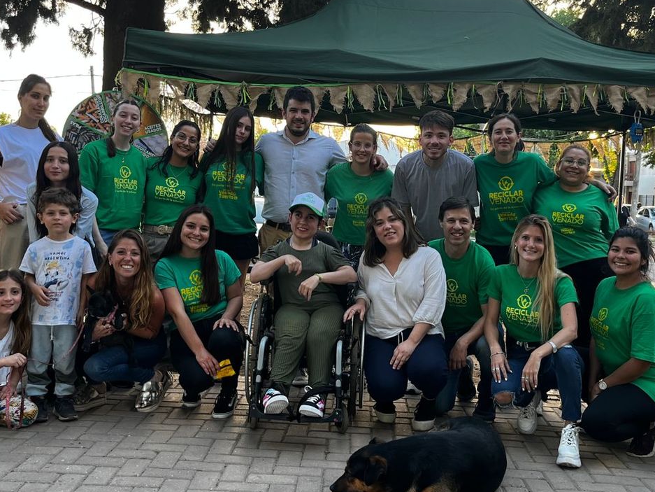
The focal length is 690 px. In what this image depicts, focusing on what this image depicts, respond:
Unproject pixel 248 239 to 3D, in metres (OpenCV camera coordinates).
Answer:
(-0.57, -0.05, 5.01)

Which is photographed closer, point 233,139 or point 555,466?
point 555,466

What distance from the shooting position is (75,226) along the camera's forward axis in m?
4.26

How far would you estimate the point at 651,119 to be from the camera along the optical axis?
30.1 feet

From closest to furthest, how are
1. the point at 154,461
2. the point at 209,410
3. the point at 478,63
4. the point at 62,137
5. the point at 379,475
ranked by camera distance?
1. the point at 379,475
2. the point at 154,461
3. the point at 209,410
4. the point at 62,137
5. the point at 478,63

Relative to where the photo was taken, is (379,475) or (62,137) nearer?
(379,475)

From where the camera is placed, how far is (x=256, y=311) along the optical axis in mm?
3909

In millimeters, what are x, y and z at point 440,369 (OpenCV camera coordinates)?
(621, 675, 3811)

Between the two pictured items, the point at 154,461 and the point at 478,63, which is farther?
the point at 478,63

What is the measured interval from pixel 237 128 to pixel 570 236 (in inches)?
92.1

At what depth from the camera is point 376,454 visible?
2970mm

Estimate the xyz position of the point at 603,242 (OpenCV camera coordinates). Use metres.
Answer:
(1.83, -0.02, 4.53)

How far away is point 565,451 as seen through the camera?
141 inches

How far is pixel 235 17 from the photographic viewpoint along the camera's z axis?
1045cm

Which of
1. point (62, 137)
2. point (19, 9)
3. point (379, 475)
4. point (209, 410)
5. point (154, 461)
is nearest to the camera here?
point (379, 475)

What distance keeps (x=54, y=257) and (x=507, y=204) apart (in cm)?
291

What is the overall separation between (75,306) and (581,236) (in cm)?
318

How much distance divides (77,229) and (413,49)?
14.1 ft

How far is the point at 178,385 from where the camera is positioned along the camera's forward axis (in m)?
5.03

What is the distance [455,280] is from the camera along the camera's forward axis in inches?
166

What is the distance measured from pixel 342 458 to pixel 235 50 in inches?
170

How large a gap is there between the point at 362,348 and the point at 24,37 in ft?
27.2

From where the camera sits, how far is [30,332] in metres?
4.01
